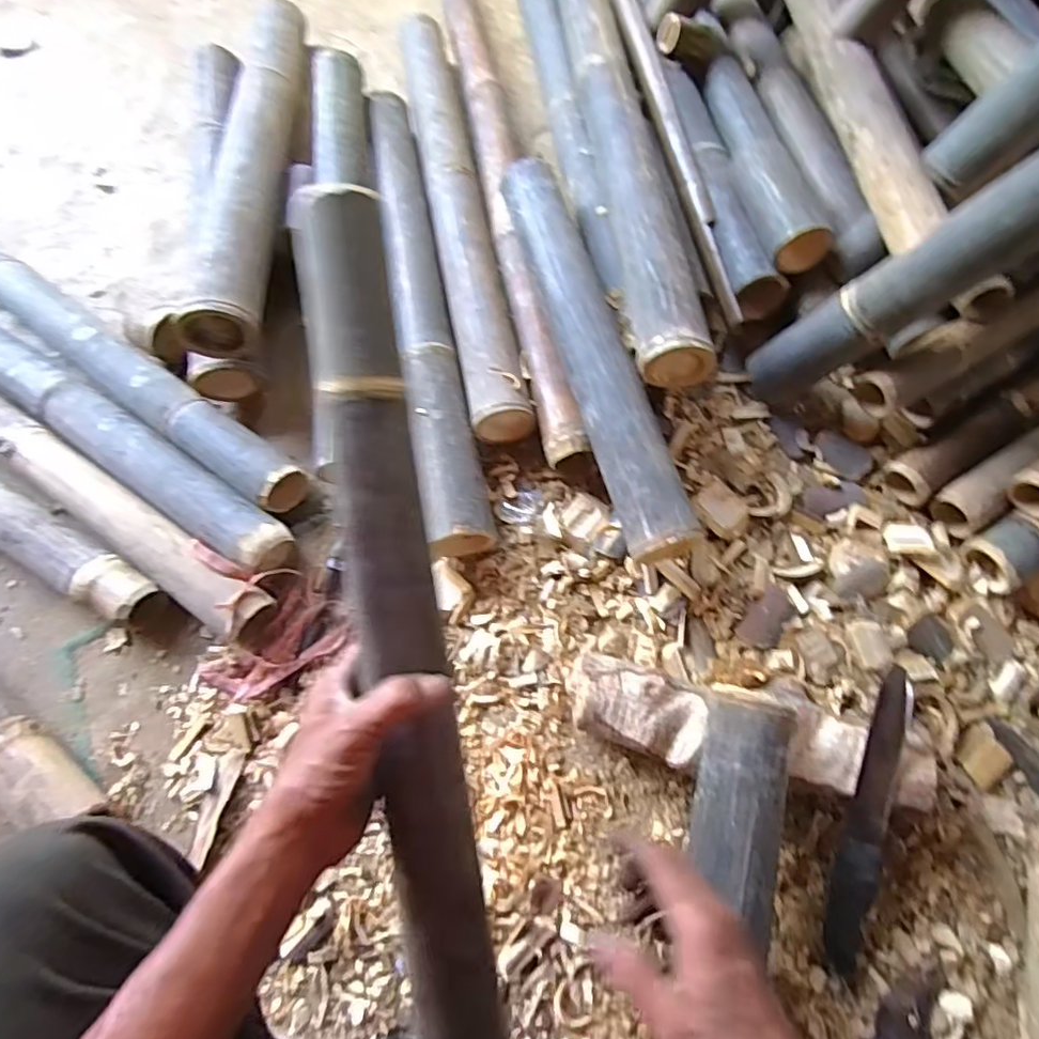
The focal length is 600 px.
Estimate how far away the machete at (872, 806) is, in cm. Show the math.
Opposite edges: (905, 672), (831, 971)
Physical size ≈ 27.1 cm
Size in the image = sqrt((905 - 831)^2 + (971 - 672)^2) = 308 px
Depth = focal length * physical size / size in the image = 600 * 27.1 / 308 = 52.8 cm
